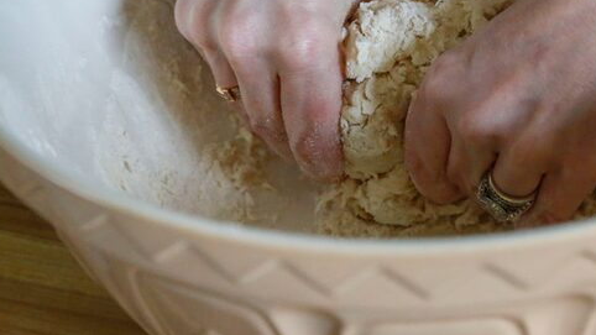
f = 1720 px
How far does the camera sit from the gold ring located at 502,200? approx. 613 millimeters
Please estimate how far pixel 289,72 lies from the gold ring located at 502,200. approx. 90 millimeters
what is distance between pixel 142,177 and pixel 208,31 approx. 66 millimeters
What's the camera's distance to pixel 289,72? approx. 627 millimeters
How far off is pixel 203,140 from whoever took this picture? approx. 691 millimeters
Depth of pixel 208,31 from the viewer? approx. 631 millimeters
